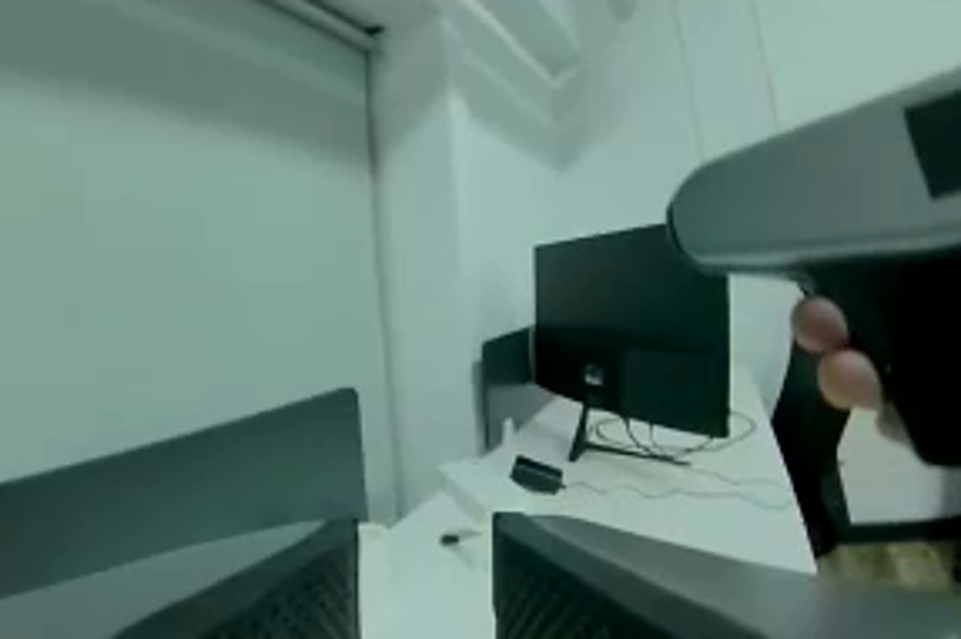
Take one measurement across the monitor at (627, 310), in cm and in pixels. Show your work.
Actual size ≈ 35.4 cm
Endpoints: (618, 233), (640, 419)
Apparent size = √((640 - 618)² + (419 - 233)²) = 187 px
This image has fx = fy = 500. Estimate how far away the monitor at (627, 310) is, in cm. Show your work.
Depth = focal length · actual size / apparent size = 500 · 35.4 / 187 = 94.7 cm
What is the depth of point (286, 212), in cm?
92.3
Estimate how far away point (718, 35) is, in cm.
167.0
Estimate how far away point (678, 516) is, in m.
0.666
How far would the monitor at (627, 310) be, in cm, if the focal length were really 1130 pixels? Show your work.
Depth = focal length · actual size / apparent size = 1130 · 35.4 / 187 = 213.9 cm
